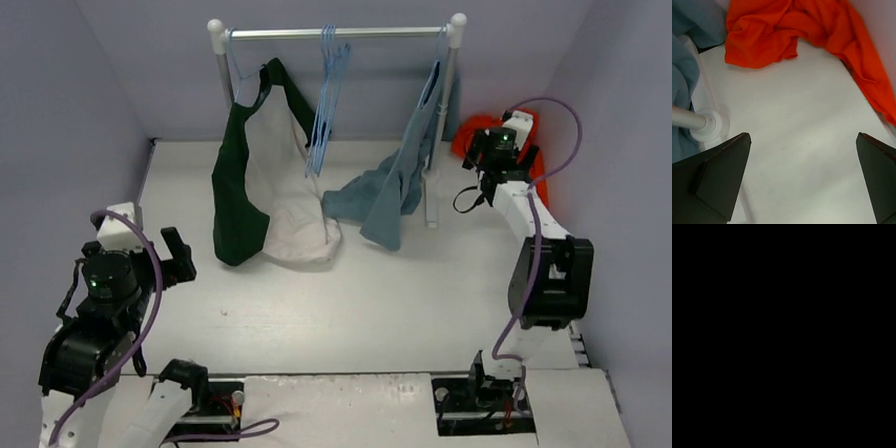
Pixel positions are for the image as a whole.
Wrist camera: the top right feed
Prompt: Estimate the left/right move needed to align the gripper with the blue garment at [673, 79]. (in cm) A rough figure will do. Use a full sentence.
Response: The off-center distance of the blue garment at [673, 79] from the gripper centerline is 20cm left.

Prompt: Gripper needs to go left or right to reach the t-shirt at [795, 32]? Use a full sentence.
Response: Horizontally, the t-shirt at [795, 32] is offset from the gripper to the left.

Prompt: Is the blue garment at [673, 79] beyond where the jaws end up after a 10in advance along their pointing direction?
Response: no

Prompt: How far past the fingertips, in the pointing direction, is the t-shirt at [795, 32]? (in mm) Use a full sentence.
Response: The axial distance from the jaws to the t-shirt at [795, 32] is 252mm.

